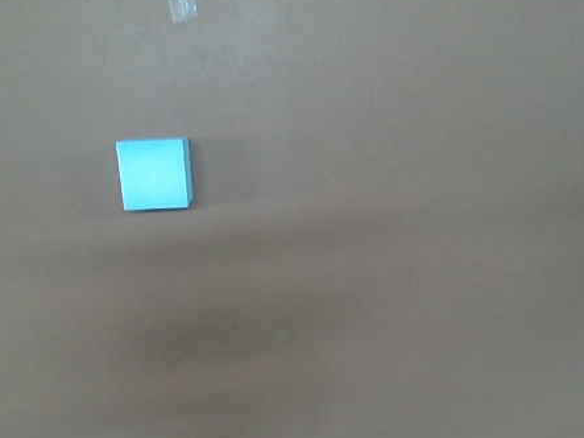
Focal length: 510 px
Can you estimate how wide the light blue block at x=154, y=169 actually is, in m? 0.063 metres
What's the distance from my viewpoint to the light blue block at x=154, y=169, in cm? 46.6 centimetres
